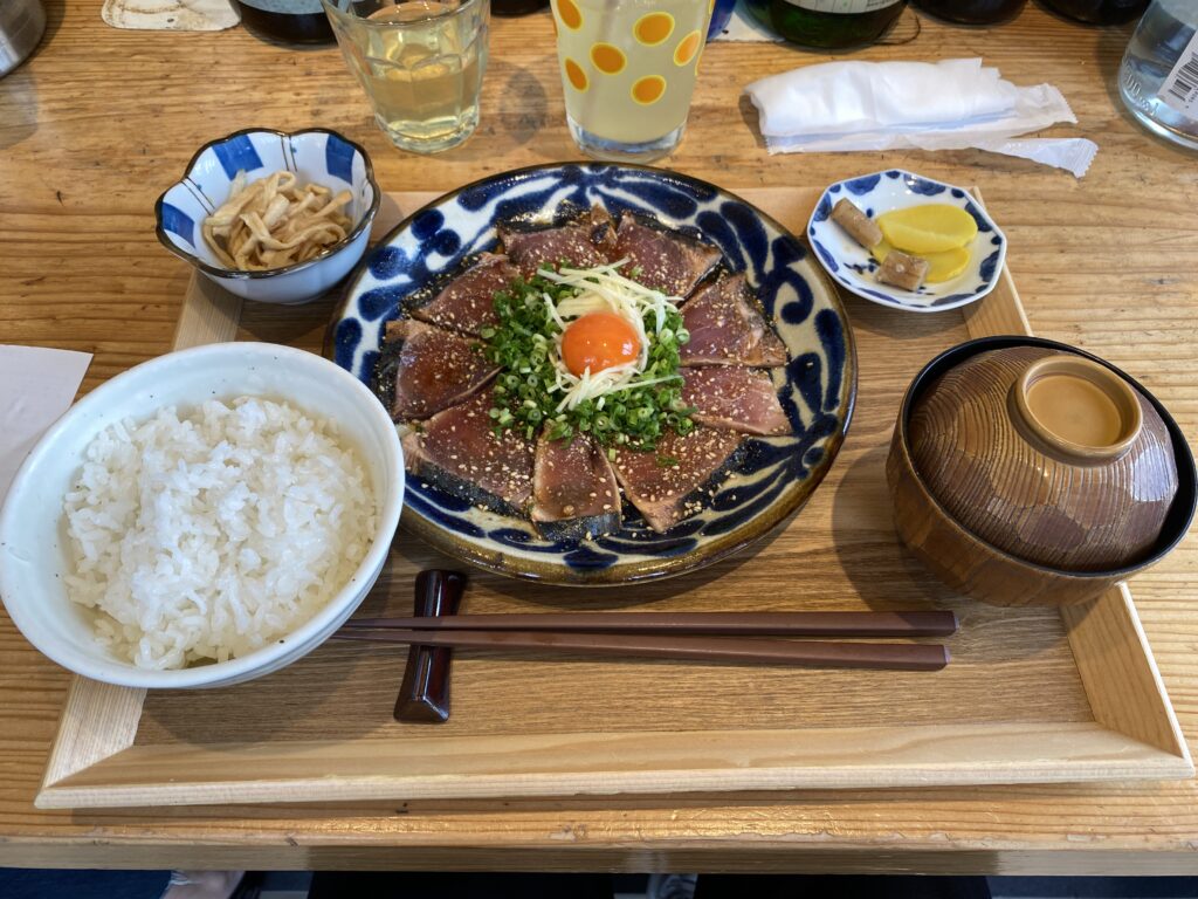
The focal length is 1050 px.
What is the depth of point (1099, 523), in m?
0.348
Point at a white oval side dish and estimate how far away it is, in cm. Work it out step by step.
Pixel: (894, 198)
Edges: (812, 217), (1002, 267)
Span in pixels = sqrt((1002 - 812)**2 + (267 - 217)**2) = 196 px
Real span ~ 9.1 cm
Distance = focal length * real span / span in pixels = 1050 * 9.1 / 196 = 48.8 cm
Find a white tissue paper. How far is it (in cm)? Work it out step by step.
Pixel: (915, 111)
Edges: (745, 93), (1097, 148)
Span in pixels = sqrt((1097 - 745)**2 + (148 - 93)**2) = 356 px
Real span ~ 18.6 cm
Distance = focal length * real span / span in pixels = 1050 * 18.6 / 356 = 54.9 cm
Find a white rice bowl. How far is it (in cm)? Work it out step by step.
Pixel: (213, 529)
Edges: (67, 587), (362, 471)
Span in pixels = sqrt((362 - 67)**2 + (587 - 471)**2) = 317 px
Real span ~ 11.2 cm
Distance = focal length * real span / span in pixels = 1050 * 11.2 / 317 = 37.1 cm
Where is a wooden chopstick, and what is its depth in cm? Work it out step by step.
Pixel: (708, 620)
Edges: (344, 626), (952, 626)
Span in pixels = 952 - 344 = 608 px
Real span ~ 22.2 cm
Distance = focal length * real span / span in pixels = 1050 * 22.2 / 608 = 38.3 cm
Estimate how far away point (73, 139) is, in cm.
56.2
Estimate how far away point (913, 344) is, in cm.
46.9
